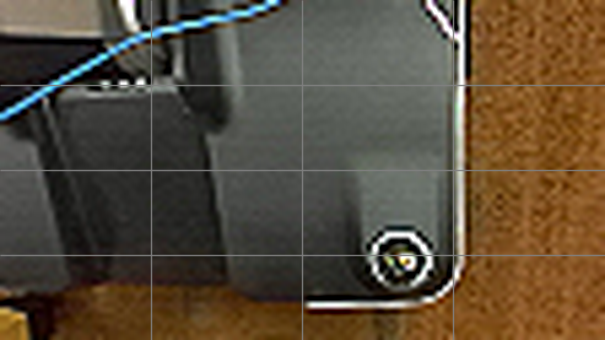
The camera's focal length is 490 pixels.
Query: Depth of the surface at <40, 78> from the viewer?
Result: 17.5 inches
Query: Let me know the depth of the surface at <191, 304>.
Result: 33.2 inches
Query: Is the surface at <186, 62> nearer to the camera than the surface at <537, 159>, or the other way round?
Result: the surface at <186, 62>
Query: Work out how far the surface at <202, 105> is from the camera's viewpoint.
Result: 16.9 inches
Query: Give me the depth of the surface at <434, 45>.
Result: 15.8 inches
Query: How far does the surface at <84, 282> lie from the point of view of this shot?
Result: 22.2 inches
